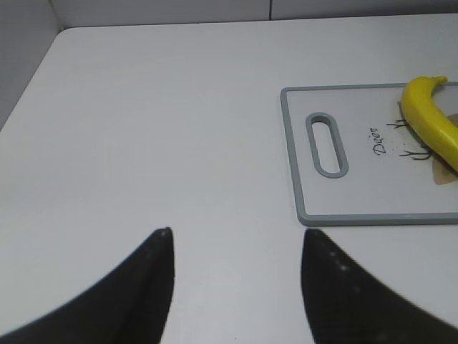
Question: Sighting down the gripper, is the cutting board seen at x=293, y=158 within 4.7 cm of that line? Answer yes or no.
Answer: no

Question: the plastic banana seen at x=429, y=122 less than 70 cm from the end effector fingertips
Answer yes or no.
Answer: yes

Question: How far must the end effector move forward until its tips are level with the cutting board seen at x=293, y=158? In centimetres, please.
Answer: 30.7

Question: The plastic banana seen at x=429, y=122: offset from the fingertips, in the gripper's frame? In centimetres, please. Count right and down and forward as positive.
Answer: 23.2, 3.2, 31.0

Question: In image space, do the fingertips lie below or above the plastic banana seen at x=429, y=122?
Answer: below

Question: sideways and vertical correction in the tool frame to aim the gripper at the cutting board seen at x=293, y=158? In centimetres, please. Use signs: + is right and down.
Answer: 7.3, 7.7

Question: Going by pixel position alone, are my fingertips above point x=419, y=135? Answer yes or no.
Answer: no

